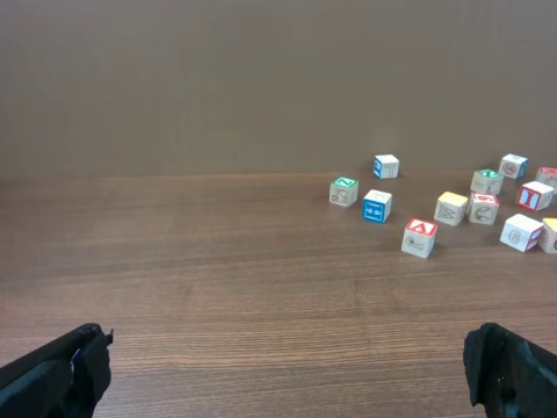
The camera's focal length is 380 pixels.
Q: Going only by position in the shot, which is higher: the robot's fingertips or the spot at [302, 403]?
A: The robot's fingertips are higher in the shot.
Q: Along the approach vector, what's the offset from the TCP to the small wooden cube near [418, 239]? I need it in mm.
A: The remaining forward travel before the fingers are even with the small wooden cube near [418, 239] is 293 mm.
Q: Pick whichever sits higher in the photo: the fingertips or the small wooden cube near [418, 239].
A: In the photo, the small wooden cube near [418, 239] appears higher than the fingertips.
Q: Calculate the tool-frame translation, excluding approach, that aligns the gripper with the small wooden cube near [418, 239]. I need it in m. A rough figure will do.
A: The alignment correction needed for the small wooden cube near [418, 239] in gripper coordinates is 0.14 m to the right and 0.14 m down.
